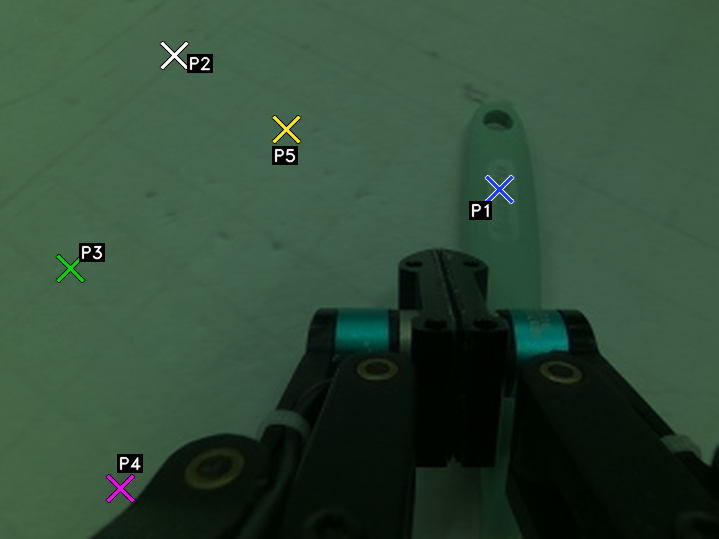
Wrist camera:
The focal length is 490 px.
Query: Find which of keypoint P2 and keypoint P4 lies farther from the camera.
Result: keypoint P2
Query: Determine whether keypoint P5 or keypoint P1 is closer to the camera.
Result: keypoint P1
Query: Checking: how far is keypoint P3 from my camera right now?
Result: 4.8 inches
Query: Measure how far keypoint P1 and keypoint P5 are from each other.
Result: 2.5 inches
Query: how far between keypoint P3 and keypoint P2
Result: 3.1 inches
